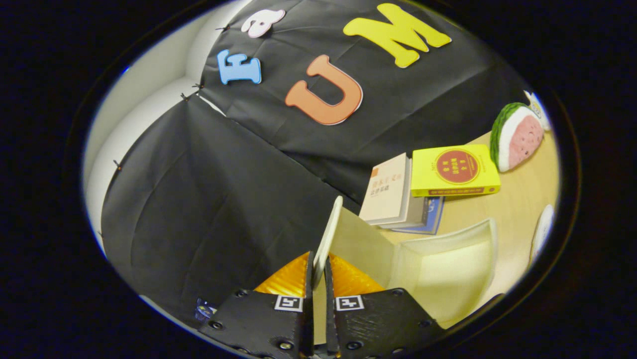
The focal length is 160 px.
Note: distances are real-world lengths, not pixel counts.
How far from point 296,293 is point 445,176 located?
454mm

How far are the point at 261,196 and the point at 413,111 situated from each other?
0.881 meters

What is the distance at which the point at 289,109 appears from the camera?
0.740 meters

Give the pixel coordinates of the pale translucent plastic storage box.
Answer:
(448, 264)

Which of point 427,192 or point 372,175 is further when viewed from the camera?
point 372,175

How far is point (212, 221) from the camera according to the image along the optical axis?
712 mm

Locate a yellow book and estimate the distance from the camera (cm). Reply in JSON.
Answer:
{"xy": [454, 170], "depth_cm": 33.3}

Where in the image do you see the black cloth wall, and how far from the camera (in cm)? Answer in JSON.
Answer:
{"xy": [214, 199], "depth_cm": 75.6}

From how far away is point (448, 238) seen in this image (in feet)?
0.677

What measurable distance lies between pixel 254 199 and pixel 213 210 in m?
0.263

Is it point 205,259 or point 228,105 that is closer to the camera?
point 205,259

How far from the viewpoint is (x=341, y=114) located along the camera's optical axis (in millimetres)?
658

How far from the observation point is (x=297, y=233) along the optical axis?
84.5cm

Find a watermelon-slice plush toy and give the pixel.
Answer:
(517, 137)

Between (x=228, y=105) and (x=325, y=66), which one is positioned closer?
(x=325, y=66)

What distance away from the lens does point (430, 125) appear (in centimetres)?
51.0

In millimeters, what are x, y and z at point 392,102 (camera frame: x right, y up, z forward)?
(276, 364, 517)

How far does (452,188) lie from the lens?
12.32 inches

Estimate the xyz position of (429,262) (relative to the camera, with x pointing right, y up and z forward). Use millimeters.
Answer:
(244, -210, 260)

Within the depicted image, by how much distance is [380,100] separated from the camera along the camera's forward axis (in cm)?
53.5

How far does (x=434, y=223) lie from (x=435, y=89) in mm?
540
